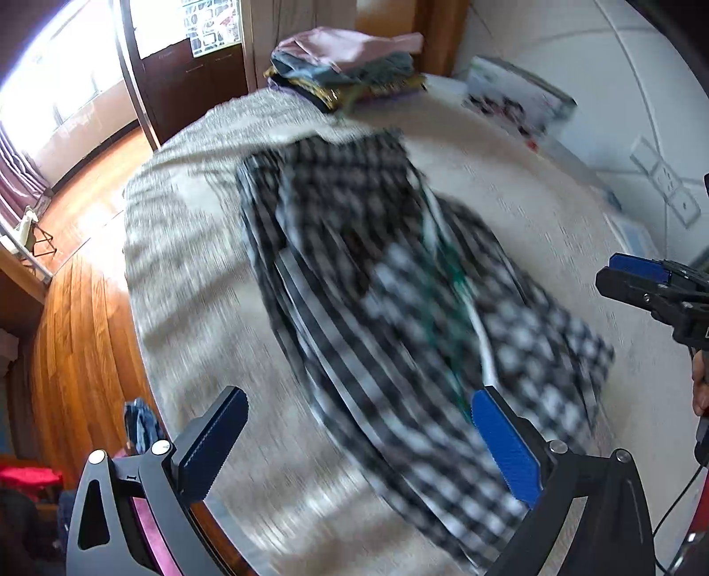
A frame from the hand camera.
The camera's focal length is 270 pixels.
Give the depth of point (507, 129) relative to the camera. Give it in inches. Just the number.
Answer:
16.1
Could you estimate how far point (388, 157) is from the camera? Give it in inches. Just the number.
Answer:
8.3
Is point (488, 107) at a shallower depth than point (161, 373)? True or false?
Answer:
false
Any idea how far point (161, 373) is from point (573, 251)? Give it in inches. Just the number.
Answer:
18.6
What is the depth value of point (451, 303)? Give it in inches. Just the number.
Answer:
6.7
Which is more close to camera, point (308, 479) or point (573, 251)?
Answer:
point (308, 479)
